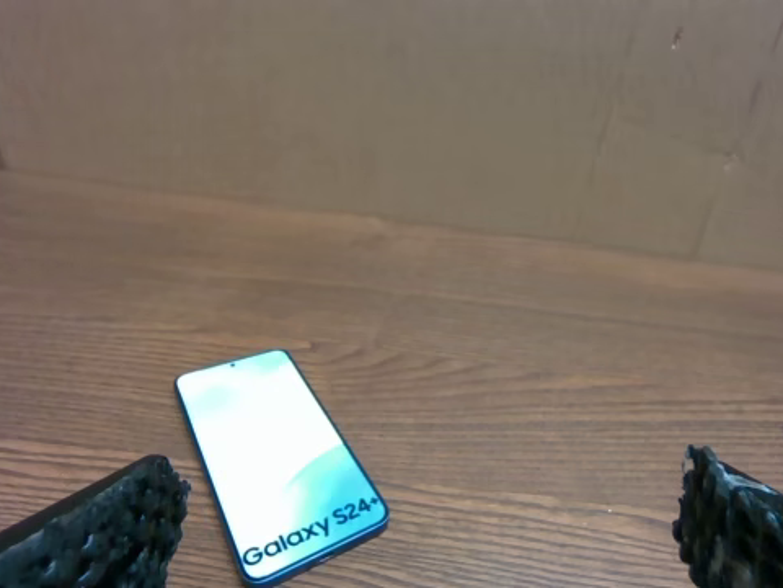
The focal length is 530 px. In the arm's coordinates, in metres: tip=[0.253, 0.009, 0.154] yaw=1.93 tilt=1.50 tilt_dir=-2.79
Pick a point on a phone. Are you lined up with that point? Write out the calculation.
Phone: pixel (281, 463)
Going straight down, the gripper lands: below the image
Error right in the image ~ -0.063 m
Error up in the image ~ 0.139 m
Image right, in the arm's axes = (cos(yaw), sin(yaw)) = (cos(1.93), sin(1.93)) = (-0.352, 0.936)
Image up, in the arm's axes = (-sin(yaw), cos(yaw)) = (-0.936, -0.352)
Move = error right * image right + error up * image up = -0.063 * (-0.352, 0.936) + 0.139 * (-0.936, -0.352) = (-0.108, -0.108) m
Goal = tip + move = (0.253, 0.009) + (-0.108, -0.108) = (0.145, -0.099) m
Distance to move = sqrt((-0.108)**2 + (-0.108)**2) = 0.153 m
Lined up (within 0.02 m)? 0.153 >= 0.02, so no
